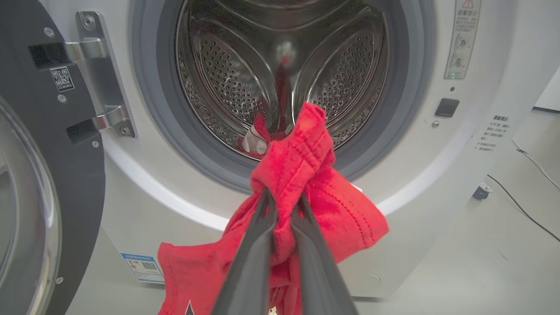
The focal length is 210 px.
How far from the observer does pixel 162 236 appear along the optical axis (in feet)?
1.092

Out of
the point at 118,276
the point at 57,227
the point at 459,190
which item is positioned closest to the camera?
the point at 57,227

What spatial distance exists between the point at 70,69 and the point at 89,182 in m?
0.107

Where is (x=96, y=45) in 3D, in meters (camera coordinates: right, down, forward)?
(-0.167, -0.109, 0.183)

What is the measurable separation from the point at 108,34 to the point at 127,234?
11.51 inches

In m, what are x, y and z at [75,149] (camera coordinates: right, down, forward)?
(-0.189, -0.016, 0.188)

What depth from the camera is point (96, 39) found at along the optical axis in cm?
18.2

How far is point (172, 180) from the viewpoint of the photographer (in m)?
0.280

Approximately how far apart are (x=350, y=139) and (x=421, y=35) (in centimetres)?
14.4

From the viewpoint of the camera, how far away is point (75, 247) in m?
0.202

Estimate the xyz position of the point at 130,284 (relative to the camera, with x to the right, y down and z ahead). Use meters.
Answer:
(-0.302, 0.235, 0.412)

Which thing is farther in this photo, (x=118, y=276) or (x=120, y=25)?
(x=118, y=276)

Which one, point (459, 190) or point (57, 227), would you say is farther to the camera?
point (459, 190)

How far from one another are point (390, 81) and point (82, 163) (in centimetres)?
33.7

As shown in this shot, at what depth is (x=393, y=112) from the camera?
0.245 meters

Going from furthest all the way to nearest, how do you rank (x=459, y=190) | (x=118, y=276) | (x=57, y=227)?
(x=118, y=276) > (x=459, y=190) > (x=57, y=227)

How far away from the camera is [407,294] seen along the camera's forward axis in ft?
1.784

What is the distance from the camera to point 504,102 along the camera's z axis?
0.194m

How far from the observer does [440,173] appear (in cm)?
25.0

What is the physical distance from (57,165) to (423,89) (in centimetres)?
35.1

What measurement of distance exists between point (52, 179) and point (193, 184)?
5.46 inches

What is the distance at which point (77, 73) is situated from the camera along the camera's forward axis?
17.7 cm
